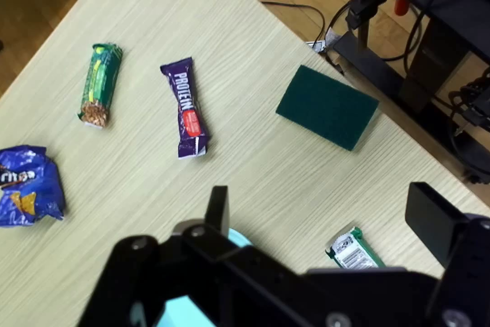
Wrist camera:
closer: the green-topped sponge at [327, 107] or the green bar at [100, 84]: The green-topped sponge
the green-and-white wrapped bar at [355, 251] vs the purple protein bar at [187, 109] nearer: The green-and-white wrapped bar
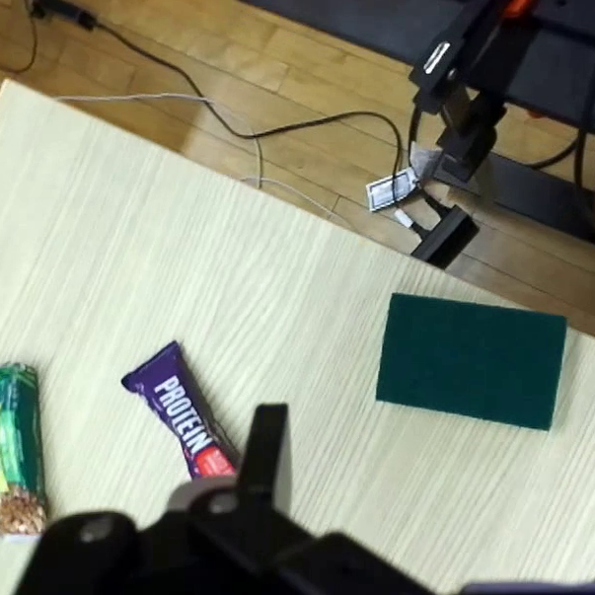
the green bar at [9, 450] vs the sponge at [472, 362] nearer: The sponge
